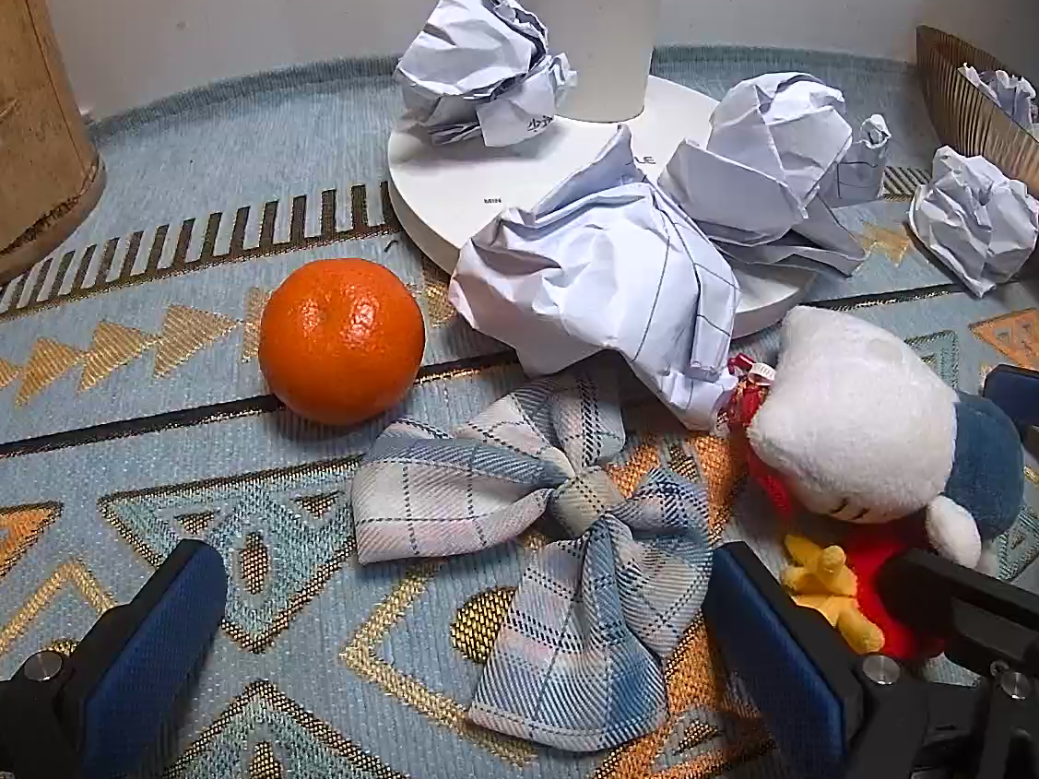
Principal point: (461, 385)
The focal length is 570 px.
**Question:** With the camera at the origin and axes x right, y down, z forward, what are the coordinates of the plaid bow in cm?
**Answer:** (1.9, 3.3, 14.6)

